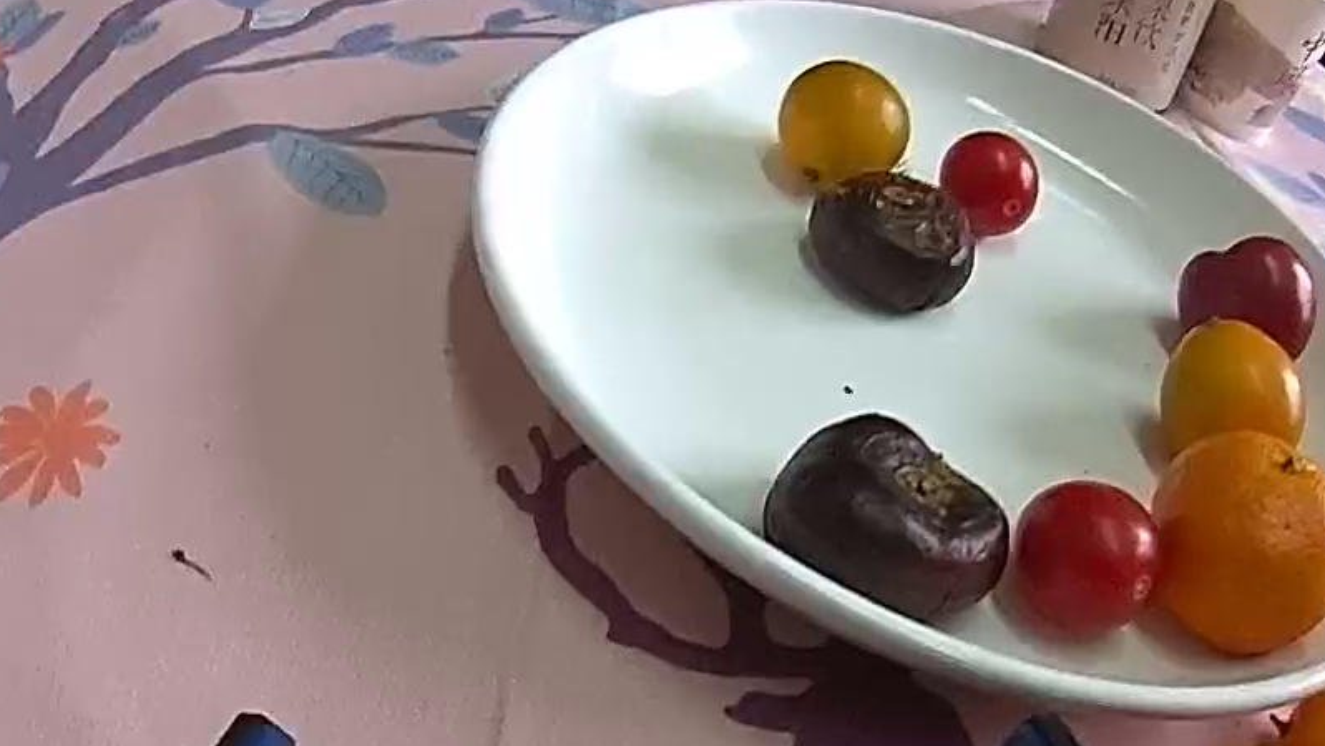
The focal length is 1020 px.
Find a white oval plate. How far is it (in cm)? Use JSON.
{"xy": [655, 286], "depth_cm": 24.1}
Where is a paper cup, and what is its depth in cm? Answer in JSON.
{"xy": [1282, 9], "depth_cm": 33.7}
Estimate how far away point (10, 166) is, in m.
0.250
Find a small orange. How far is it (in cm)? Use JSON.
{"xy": [1254, 519], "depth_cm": 17.1}
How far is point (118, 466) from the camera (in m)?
0.191
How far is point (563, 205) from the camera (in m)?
0.235
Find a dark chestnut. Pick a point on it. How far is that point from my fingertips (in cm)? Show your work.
Where the fingertips would meet: at (644, 729), depth ≈ 13.1 cm
Dark chestnut: at (867, 504), depth ≈ 17.0 cm
Forward = object depth - fingertip depth = 17.0 - 13.1 = 3.9 cm
Right of the fingertips ≈ 3.8 cm
Down from the fingertips ≈ -2.8 cm
Straight-line distance = √(forward² + right² + down²) = √(3.9² + 3.8² + (-2.8)²) = 6.1 cm
